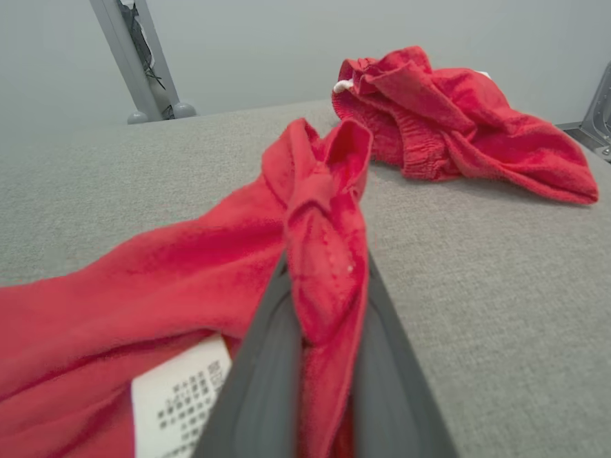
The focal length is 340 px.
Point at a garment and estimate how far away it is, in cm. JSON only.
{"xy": [449, 131], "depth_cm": 20.6}
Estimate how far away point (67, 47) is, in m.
0.542
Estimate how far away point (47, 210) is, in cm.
21.3
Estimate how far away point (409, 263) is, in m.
0.177
